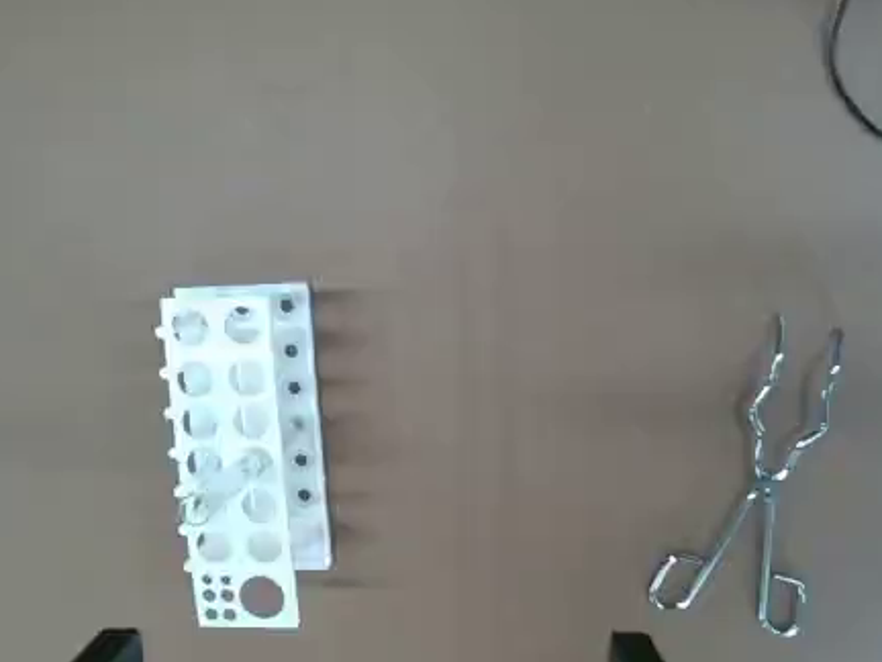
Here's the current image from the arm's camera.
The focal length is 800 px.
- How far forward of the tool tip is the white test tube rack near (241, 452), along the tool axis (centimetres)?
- 34.3 cm.
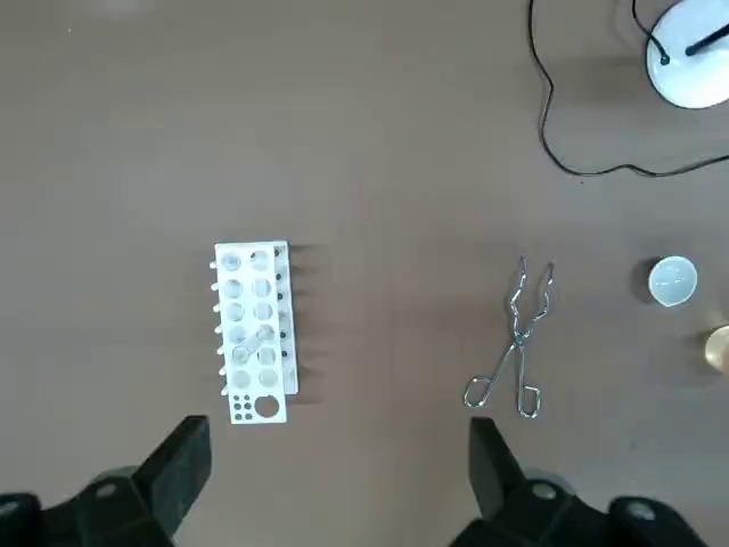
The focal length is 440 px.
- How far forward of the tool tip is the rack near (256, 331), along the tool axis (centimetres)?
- 37.2 cm.
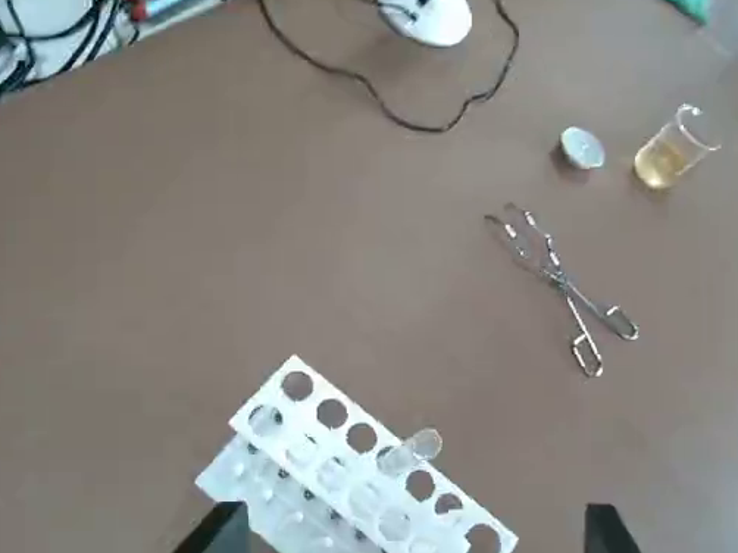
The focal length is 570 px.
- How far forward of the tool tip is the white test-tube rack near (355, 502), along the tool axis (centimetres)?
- 23.1 cm.
